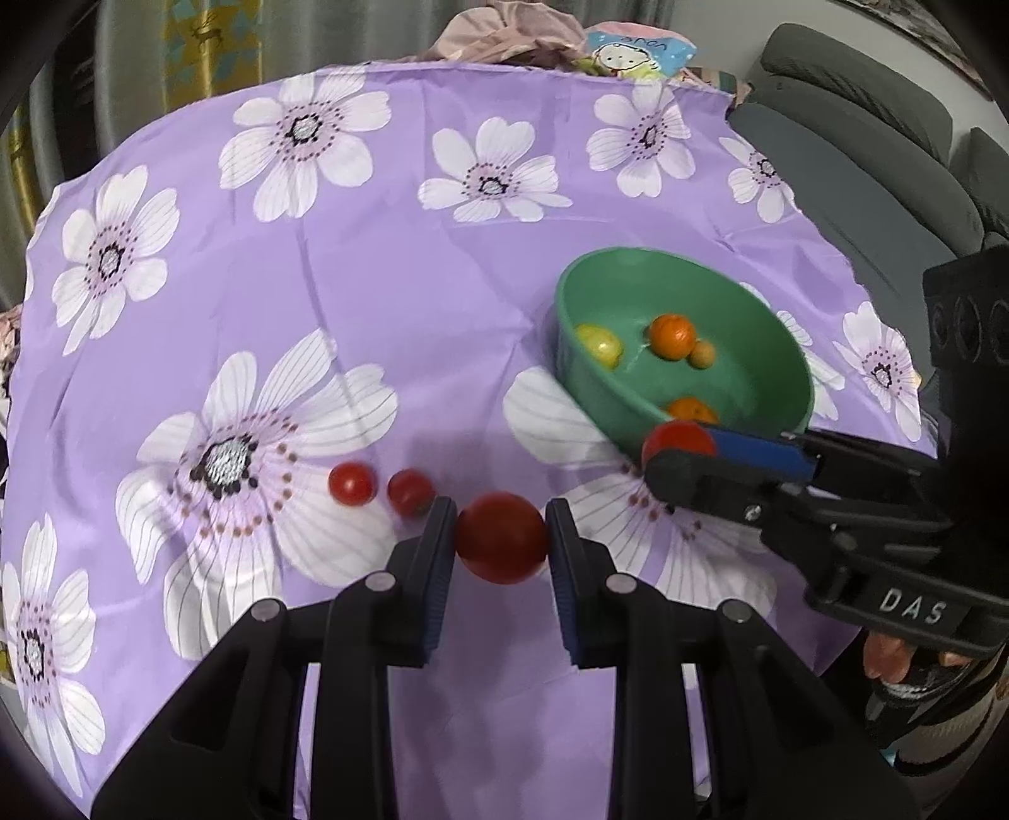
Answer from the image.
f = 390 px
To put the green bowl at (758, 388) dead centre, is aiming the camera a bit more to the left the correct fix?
no
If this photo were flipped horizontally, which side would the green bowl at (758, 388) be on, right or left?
left
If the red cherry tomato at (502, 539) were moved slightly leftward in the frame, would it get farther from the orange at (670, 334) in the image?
yes
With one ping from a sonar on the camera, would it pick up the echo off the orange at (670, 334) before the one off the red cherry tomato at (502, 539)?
no
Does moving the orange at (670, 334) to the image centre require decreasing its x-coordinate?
yes
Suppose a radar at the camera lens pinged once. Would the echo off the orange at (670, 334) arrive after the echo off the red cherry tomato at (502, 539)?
yes
